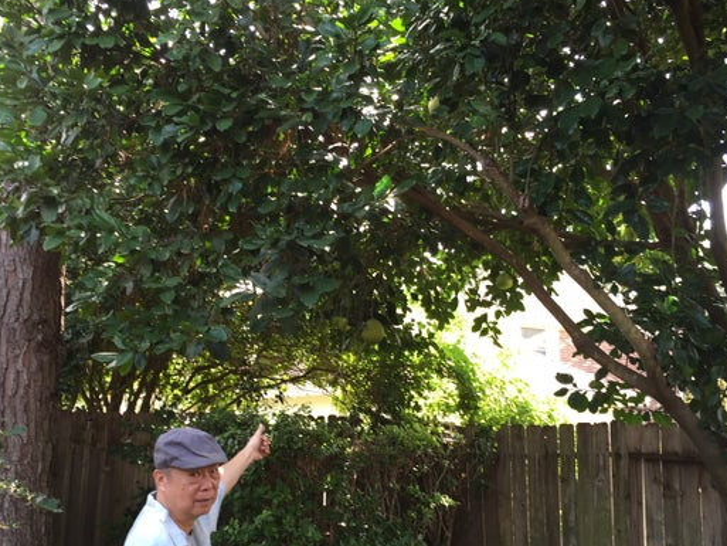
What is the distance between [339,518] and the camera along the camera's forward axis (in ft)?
21.3

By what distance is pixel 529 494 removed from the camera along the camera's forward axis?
7285 mm

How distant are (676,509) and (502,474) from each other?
69.0 inches

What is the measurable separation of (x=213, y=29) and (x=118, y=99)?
730 mm

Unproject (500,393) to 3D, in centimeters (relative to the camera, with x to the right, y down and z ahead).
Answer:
(151, 133, 917)

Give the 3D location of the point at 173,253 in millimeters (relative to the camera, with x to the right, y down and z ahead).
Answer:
(-1016, -105, 4491)

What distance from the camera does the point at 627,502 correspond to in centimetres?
649

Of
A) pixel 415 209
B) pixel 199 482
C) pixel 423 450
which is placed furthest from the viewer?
pixel 423 450

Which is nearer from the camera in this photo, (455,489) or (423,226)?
(423,226)

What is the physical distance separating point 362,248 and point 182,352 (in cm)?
202

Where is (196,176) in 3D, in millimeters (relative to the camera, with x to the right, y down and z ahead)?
(-935, -537, 4712)

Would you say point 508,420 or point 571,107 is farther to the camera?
point 508,420

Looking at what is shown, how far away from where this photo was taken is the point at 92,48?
4772 mm

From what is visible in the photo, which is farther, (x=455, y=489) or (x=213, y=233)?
(x=455, y=489)

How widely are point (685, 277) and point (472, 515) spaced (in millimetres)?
3950

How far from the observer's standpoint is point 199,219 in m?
4.98

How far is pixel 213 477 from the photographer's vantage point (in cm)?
274

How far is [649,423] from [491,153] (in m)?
2.52

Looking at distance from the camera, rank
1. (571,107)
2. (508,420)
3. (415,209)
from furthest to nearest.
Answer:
(508,420) > (415,209) > (571,107)

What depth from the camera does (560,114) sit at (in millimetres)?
4164

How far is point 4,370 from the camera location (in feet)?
18.7

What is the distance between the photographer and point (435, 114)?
190 inches

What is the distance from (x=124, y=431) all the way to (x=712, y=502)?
15.9ft
